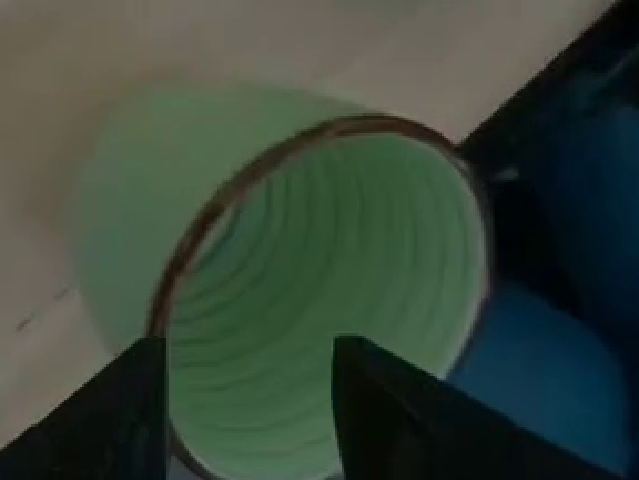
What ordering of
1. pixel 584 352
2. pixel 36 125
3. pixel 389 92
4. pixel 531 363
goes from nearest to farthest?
pixel 36 125 < pixel 389 92 < pixel 531 363 < pixel 584 352

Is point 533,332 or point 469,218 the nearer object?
point 469,218

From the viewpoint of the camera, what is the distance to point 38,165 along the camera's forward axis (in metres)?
0.21

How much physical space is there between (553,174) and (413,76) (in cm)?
38.3

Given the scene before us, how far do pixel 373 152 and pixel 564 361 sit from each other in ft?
1.55

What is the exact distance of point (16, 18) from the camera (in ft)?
0.64

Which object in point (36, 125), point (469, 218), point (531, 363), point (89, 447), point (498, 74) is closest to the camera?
point (89, 447)

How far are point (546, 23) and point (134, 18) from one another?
0.18 meters

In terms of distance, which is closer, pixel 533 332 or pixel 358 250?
pixel 358 250

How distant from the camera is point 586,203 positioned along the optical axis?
2.049 feet

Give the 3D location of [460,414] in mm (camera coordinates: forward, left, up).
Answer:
(81, -15, -19)

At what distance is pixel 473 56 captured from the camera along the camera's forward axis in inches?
11.77

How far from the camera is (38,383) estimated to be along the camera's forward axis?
236mm

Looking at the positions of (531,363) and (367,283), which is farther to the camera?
(531,363)

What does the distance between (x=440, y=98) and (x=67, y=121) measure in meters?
0.15

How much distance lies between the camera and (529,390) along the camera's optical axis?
0.56 meters

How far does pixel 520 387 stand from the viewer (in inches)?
21.95

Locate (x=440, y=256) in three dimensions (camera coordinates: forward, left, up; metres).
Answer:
(0.178, -0.028, -0.004)

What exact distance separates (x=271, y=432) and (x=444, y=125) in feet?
0.55

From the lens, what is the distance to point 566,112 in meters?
0.32

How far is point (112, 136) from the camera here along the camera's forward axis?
215 mm

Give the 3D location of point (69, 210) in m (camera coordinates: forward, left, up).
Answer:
(0.222, 0.080, 0.010)

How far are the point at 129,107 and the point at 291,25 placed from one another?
0.06 m
